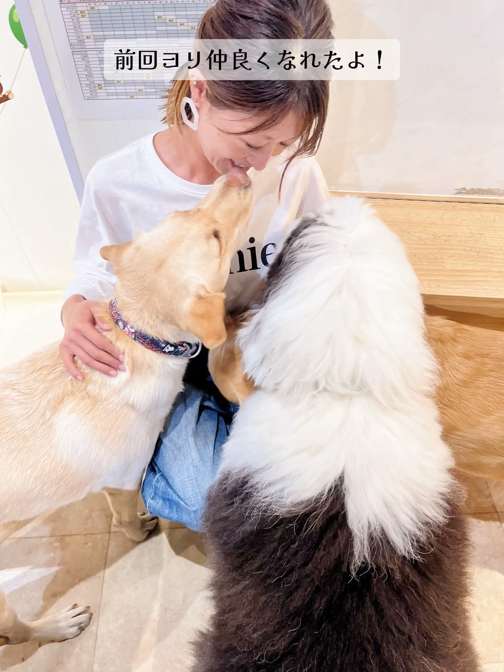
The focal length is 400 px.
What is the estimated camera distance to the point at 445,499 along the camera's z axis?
694mm

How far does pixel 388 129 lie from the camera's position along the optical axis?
1.26m

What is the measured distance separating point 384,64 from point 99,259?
949 millimetres

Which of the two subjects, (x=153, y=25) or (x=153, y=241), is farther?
(x=153, y=25)

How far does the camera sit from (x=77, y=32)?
3.19 ft

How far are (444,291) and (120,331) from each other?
0.89 metres

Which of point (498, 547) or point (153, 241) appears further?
point (498, 547)

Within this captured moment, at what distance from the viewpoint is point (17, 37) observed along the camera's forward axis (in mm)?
1058

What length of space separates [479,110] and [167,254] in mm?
1076

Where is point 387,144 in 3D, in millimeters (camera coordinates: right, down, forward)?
(438, -617, 1296)

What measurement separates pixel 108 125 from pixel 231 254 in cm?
66

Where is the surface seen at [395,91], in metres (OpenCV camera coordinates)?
(0.42, -0.71, 1.17)

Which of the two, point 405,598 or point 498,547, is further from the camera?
point 498,547

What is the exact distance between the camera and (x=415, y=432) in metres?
0.66

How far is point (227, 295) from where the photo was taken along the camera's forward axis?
1016mm

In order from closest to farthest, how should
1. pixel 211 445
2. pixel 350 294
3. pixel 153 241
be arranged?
pixel 350 294, pixel 153 241, pixel 211 445

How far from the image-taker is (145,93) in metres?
1.09

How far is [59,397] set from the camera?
0.83 m

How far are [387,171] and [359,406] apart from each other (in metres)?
1.03

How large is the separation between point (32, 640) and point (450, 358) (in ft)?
4.15

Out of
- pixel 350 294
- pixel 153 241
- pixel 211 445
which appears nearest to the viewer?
pixel 350 294

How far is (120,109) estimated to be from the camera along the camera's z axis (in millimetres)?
1119

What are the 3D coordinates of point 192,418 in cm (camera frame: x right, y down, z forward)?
(-15, 20, 99)
